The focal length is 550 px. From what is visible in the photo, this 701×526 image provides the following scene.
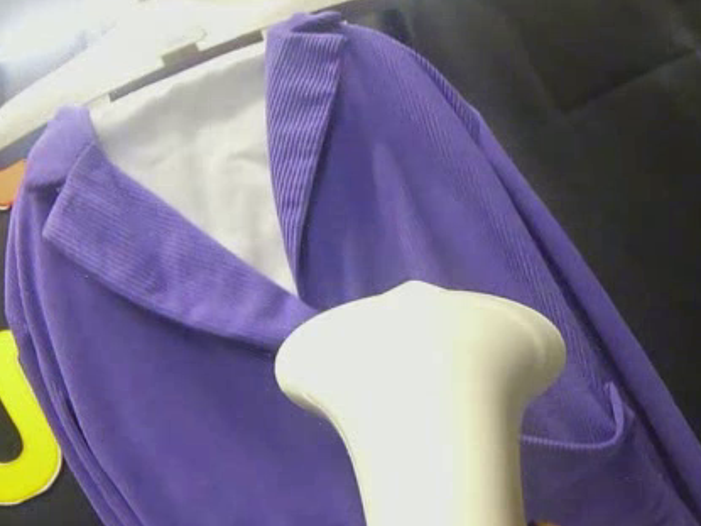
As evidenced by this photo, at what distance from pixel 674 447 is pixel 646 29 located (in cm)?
65.4

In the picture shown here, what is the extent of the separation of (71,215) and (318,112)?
17.3cm

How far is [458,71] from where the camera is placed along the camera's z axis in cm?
118.4

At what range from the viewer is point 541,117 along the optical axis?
3.169 feet

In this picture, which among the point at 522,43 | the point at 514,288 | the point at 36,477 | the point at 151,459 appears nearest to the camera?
the point at 151,459

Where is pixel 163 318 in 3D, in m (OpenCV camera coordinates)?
(-0.118, 0.037, 0.330)

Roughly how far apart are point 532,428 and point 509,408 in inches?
8.57

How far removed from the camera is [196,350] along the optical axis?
329mm

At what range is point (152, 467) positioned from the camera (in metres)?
0.31

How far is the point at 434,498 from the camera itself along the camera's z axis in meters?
0.12

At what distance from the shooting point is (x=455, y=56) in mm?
1177

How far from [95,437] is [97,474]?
1.22 inches

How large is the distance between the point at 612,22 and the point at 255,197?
680 mm

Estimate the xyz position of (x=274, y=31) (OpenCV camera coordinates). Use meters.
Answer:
(-0.062, -0.189, 0.367)

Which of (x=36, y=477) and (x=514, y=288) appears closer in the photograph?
(x=514, y=288)

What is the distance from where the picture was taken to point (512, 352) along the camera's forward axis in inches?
5.99

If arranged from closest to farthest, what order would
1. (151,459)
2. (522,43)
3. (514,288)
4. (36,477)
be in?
(151,459) → (514,288) → (36,477) → (522,43)

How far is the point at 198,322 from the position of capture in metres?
0.31

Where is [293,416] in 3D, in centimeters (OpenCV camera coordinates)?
(-3.8, 10.6, 32.7)

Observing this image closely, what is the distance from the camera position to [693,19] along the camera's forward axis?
563 mm

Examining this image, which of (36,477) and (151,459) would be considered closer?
(151,459)

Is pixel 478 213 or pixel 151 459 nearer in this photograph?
pixel 151 459

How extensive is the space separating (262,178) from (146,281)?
0.351 ft
